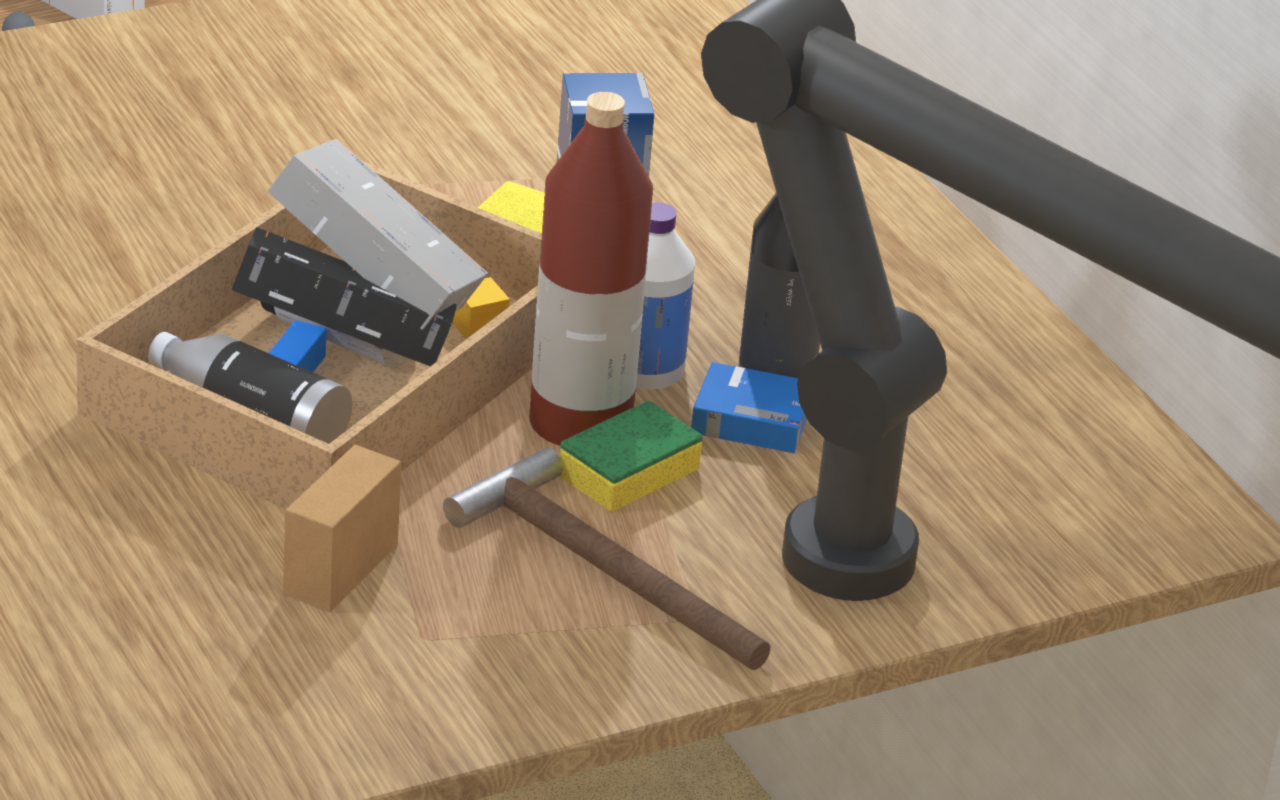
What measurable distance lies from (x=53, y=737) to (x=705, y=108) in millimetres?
1113

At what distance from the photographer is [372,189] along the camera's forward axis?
3130mm

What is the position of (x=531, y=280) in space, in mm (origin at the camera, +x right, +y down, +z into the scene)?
(-95, -105, 3247)

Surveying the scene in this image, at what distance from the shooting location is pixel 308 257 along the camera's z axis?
3.082 m

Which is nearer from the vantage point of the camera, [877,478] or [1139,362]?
[877,478]

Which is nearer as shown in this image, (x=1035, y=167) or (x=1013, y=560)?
(x=1035, y=167)

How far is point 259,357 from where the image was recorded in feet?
9.997

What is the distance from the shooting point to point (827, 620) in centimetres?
292.5

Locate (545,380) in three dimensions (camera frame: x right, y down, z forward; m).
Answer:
(-0.079, -0.016, 3.070)

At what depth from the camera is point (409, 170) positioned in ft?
11.298

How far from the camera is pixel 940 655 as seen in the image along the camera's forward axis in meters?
2.908

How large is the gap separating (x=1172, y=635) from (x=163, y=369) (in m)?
0.917

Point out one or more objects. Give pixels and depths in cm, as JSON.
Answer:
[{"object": "box", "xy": [749, 408], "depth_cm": 311.3}]

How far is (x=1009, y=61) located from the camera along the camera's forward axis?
3321 mm

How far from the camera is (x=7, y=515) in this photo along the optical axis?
296.0 centimetres

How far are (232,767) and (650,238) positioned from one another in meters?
0.641

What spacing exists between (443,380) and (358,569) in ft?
0.710

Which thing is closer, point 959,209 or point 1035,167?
point 1035,167
